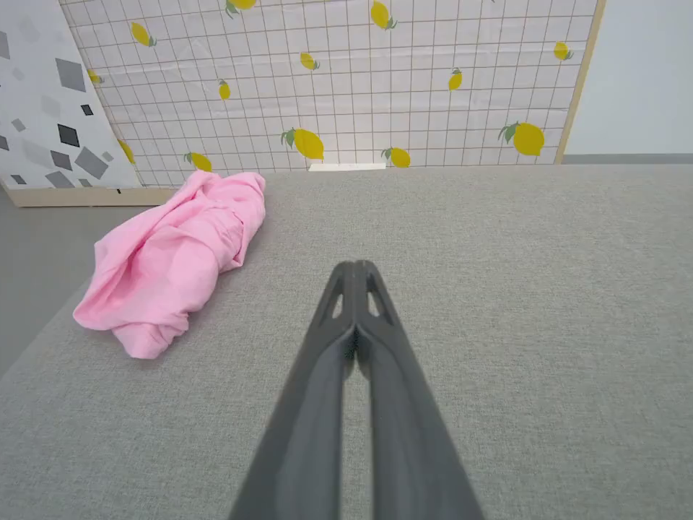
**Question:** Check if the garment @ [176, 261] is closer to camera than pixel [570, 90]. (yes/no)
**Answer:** yes

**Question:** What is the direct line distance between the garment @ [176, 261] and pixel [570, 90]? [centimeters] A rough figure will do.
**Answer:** Just about 96 cm.

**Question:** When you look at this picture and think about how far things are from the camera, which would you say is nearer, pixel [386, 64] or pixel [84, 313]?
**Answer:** Pixel [84, 313] is nearer.

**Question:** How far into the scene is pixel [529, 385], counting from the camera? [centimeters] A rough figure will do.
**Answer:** It's roughly 22 cm from the lens.

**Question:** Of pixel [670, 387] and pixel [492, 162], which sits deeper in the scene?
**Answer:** pixel [492, 162]

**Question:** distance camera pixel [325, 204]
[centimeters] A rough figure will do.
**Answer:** Around 40 cm.

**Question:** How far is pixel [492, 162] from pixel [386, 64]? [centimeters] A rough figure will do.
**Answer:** I get 39 cm.

